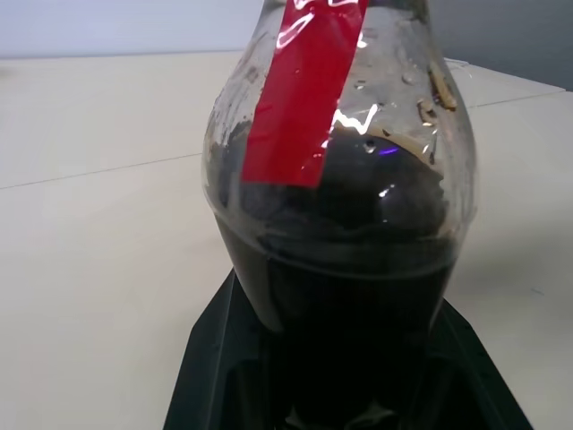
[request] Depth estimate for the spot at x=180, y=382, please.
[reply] Close to 5.8cm.
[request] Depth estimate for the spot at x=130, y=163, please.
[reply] Close to 26.8cm.
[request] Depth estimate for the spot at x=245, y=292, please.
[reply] Close to 7.0cm.
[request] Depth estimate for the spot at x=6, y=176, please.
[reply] Close to 24.1cm.
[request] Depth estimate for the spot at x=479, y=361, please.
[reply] Close to 6.5cm.
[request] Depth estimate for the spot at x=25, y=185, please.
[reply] Close to 23.4cm.
